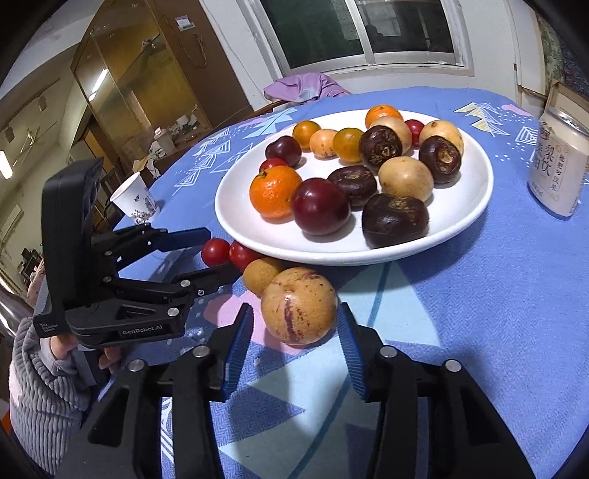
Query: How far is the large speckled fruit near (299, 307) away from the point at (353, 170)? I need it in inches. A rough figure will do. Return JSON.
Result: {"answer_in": 5}
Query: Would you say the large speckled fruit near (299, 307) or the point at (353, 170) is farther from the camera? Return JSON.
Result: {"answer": "point at (353, 170)"}
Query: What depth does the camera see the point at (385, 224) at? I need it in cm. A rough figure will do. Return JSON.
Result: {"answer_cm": 12}
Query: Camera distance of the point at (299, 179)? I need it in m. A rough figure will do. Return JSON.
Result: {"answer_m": 0.17}
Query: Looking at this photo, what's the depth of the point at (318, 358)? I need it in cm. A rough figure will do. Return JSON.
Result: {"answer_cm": 12}
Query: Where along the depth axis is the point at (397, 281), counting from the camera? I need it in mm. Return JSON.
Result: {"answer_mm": 133}
